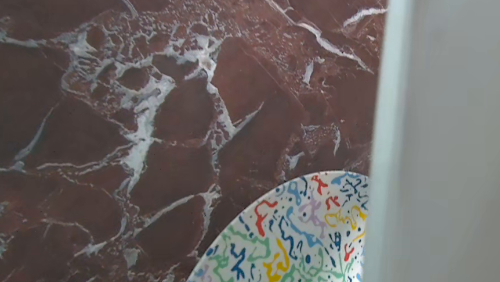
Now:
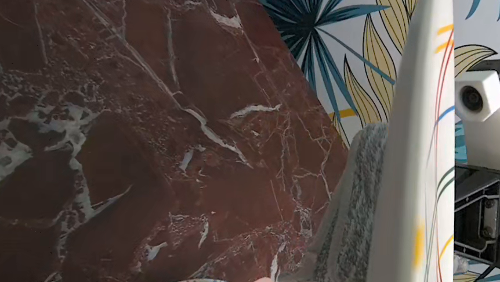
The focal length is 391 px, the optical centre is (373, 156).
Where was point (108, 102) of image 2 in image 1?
[228, 28]
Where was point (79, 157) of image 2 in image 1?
[214, 81]
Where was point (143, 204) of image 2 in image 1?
[276, 119]
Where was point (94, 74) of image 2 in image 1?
[211, 3]
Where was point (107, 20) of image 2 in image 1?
out of view
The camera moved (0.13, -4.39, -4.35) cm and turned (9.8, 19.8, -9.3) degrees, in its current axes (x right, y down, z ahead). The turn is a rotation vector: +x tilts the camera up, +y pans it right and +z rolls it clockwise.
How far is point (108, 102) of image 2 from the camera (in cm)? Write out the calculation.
Match in image 1: (228, 28)
Lens distortion: small, but non-square pixels can throw off triangulation
Estimated depth ~ 41.4 cm
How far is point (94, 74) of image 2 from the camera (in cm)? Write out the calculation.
Match in image 1: (211, 3)
Lens distortion: small, but non-square pixels can throw off triangulation
Estimated depth ~ 41.2 cm
